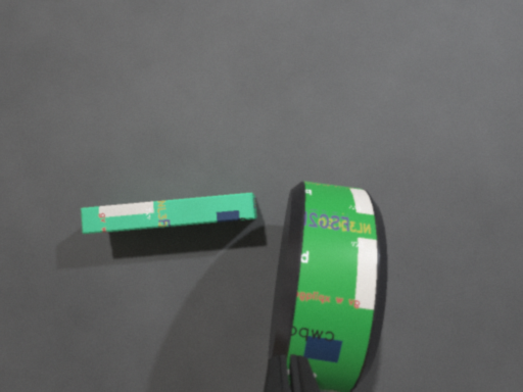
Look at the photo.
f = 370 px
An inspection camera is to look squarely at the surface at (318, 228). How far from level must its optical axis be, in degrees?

56

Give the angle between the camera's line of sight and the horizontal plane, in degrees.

87

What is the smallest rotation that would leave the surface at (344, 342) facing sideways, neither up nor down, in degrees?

72

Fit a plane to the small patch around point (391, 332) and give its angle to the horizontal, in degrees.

0

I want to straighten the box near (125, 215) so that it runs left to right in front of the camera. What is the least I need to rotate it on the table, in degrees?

5

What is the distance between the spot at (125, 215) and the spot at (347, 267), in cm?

11.2

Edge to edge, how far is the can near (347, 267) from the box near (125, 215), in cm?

1.5

